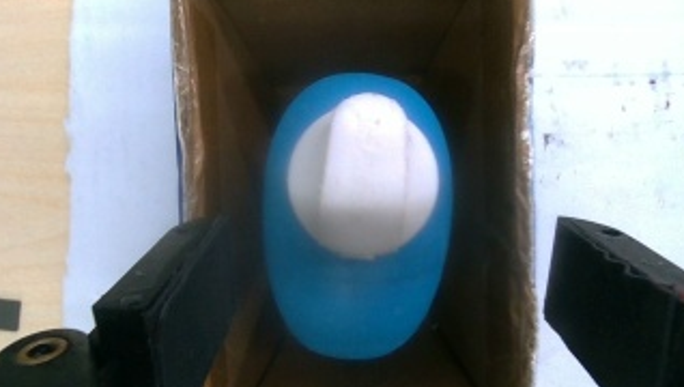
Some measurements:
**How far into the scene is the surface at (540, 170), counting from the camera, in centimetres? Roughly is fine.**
About 29 cm

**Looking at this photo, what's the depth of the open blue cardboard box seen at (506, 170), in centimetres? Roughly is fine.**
About 14 cm

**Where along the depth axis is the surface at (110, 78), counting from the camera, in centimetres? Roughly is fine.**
About 31 cm

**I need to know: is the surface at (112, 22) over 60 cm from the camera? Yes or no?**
No

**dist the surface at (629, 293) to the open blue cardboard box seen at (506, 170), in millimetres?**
About 66 mm

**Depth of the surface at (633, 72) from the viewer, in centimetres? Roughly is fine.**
About 30 cm

